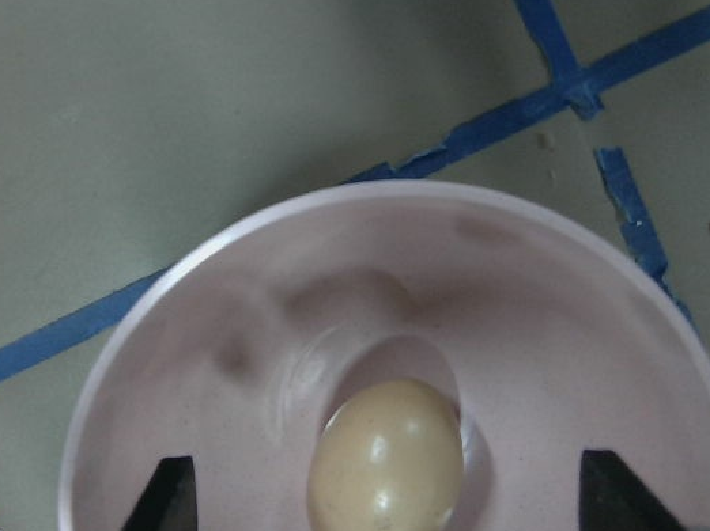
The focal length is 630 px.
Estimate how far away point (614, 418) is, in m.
0.17
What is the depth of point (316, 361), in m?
0.20
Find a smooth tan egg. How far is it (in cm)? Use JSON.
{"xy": [385, 462], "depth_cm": 17.0}
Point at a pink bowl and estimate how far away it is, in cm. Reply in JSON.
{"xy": [210, 311], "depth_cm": 16.3}
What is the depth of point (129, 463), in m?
0.15
